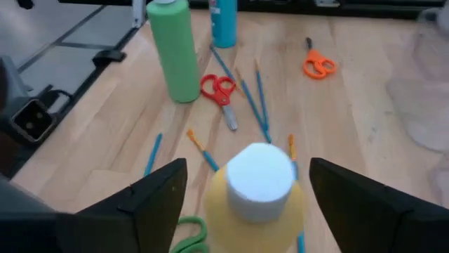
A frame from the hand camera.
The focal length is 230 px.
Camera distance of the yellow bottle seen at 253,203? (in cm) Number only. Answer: 8.3
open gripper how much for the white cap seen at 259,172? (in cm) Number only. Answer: 2.5
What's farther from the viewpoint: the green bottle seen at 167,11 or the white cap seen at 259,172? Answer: green bottle
